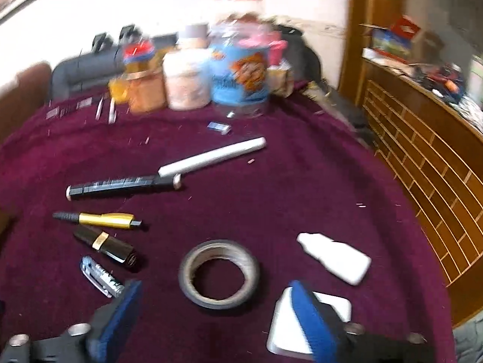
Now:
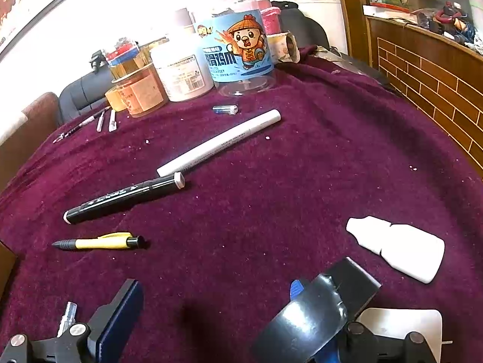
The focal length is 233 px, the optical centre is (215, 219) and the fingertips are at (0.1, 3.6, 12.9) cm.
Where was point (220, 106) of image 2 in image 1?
[215, 124]
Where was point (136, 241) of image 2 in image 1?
[139, 224]
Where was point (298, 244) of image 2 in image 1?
[262, 245]
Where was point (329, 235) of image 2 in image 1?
[285, 242]
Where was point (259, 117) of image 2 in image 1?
[248, 141]
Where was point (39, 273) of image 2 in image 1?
[35, 238]
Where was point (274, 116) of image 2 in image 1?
[260, 143]
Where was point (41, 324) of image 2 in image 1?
[36, 285]
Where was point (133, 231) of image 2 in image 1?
[134, 215]
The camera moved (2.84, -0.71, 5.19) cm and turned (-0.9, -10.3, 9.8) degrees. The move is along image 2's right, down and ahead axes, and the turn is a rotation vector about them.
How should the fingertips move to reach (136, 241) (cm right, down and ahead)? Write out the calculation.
In image 1: (139, 224)
Lens distortion: small
Corrected for the turn = (139, 224) rotated by (0.9, 10.3, -9.8) degrees = (185, 229)
Parallax in x = 185 − 136 = 49 px
Pixels from centre = 185 − 215 = -30 px
Depth = (focal length × move right − pixels from centre × move ahead) / parallax = (233 × 2.84 − (-30) × 5.19) / 49 = (661.72 − (-155.7)) / 49 = 817.42 / 49 = 16.7 cm
Right of the camera ≈ -5.9 cm
Down from the camera ≈ 1.7 cm
Offset = (right, down, depth) − fingertips = (-5.9, 1.7, 16.7) − (0.1, 3.6, 12.9) = (-6.0, -1.9, 3.8) cm
Between the fingers? no
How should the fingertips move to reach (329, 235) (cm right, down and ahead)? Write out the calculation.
In image 1: (285, 242)
Lens distortion: too large to triangulate
Estimated depth ≈ 13.6 cm
Right of the camera ≈ 7.3 cm
Down from the camera ≈ 1.1 cm
Offset = (right, down, depth) − fingertips = (7.3, 1.1, 13.6) − (0.1, 3.6, 12.9) = (7.2, -2.5, 0.7) cm
Between the fingers? no
